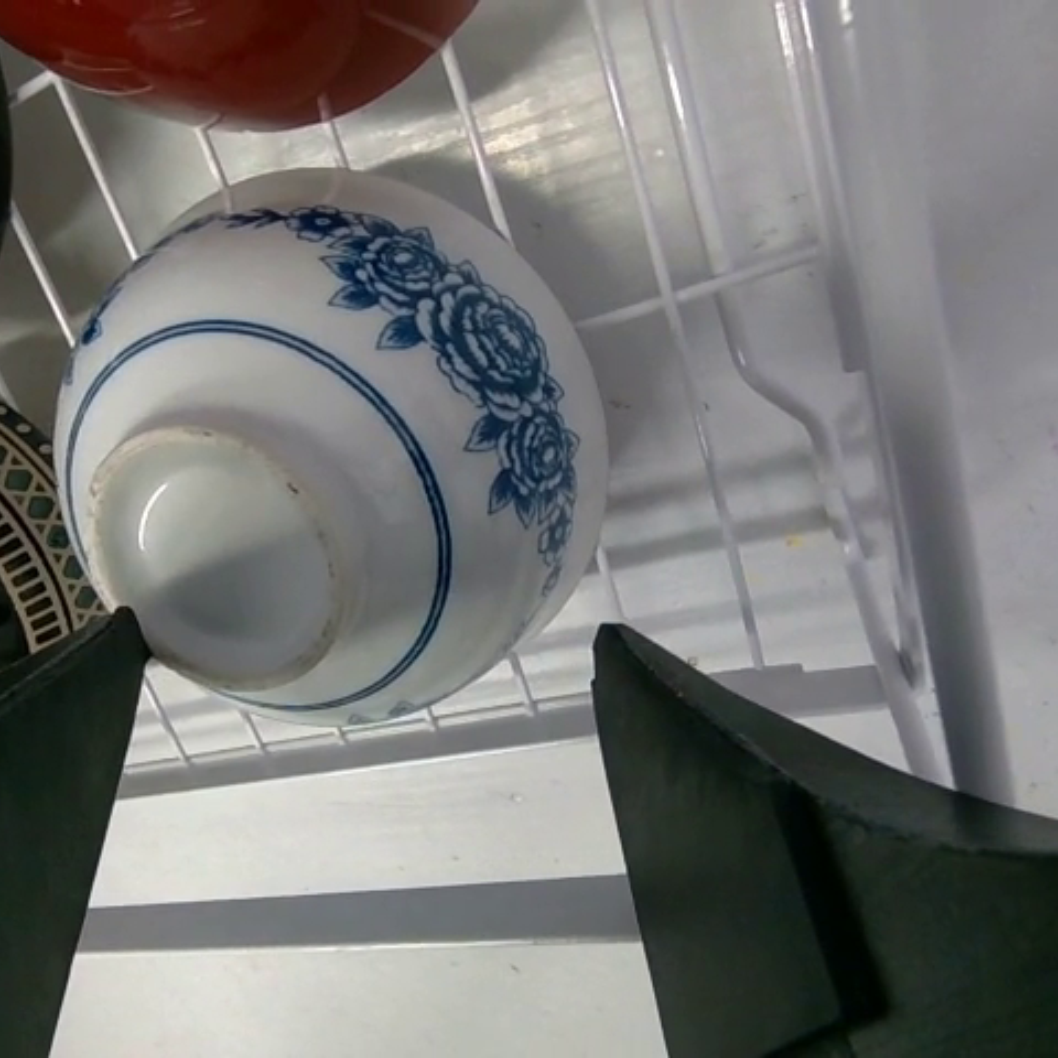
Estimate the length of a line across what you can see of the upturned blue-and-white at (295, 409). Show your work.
Actual span ≈ 10.0 cm
Edges: (147, 249), (512, 644)
Span in the image = √((512 - 147)² + (644 - 249)²) = 538 px
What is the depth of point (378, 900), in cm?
17.0
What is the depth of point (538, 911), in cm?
15.2
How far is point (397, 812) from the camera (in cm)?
29.2
